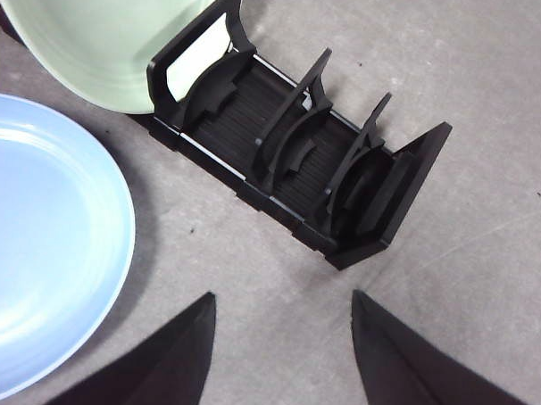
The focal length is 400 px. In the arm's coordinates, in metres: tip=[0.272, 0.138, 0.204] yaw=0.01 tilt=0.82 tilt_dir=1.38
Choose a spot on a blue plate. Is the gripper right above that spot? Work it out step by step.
Blue plate: pixel (62, 219)
Going straight down, the gripper lands at: (227, 354)
Error right in the image: about -0.120 m
Error up in the image: about 0.085 m
Image right, in the arm's axes = (cos(yaw), sin(yaw)) = (cos(0.01), sin(0.01)) = (1.000, 0.010)
Image up, in the arm's axes = (-sin(yaw), cos(yaw)) = (-0.010, 1.000)
Move = error right * image right + error up * image up = -0.120 * (1.000, 0.010) + 0.085 * (-0.010, 1.000) = (-0.121, 0.084) m
Goal = tip + move = (0.272, 0.138) + (-0.121, 0.084) = (0.151, 0.222) m
Length of the move = sqrt((-0.121)^2 + 0.084^2) = 0.147 m
Lined up (within 0.02 m)? 0.147 >= 0.02, so no
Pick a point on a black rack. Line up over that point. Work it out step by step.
Black rack: pixel (264, 131)
Going straight down, the gripper lands at: (227, 354)
Error right in the image: about 0.008 m
Error up in the image: about 0.132 m
Image right, in the arm's axes = (cos(yaw), sin(yaw)) = (cos(0.01), sin(0.01)) = (1.000, 0.010)
Image up, in the arm's axes = (-sin(yaw), cos(yaw)) = (-0.010, 1.000)
Move = error right * image right + error up * image up = 0.008 * (1.000, 0.010) + 0.132 * (-0.010, 1.000) = (0.007, 0.132) m
Goal = tip + move = (0.272, 0.138) + (0.007, 0.132) = (0.279, 0.270) m
Length of the move = sqrt(0.007^2 + 0.132^2) = 0.132 m
Lined up already (within 0.02 m)? 0.132 >= 0.02, so no
